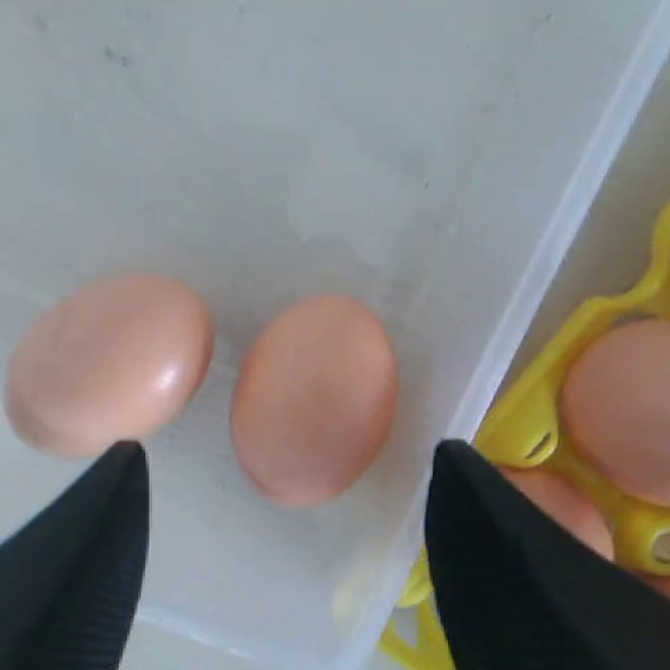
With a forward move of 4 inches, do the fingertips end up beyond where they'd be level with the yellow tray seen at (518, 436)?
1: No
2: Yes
2: Yes
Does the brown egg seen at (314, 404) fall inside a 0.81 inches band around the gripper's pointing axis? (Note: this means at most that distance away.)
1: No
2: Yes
2: Yes
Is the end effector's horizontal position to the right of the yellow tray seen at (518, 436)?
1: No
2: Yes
1: No
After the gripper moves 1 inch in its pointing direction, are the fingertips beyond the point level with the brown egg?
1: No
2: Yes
1: No
